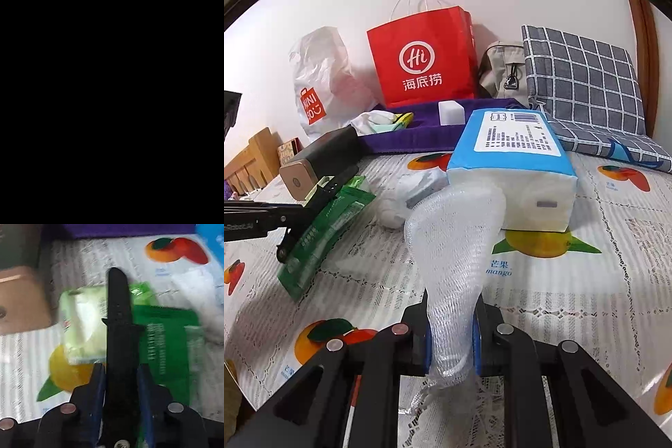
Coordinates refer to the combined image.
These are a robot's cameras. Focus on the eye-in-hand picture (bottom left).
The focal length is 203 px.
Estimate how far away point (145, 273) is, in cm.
20.7
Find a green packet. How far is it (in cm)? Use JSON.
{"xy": [166, 353], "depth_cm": 13.3}
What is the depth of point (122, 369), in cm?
11.7
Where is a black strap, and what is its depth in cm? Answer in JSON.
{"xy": [120, 340], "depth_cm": 12.5}
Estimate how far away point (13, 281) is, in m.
0.115
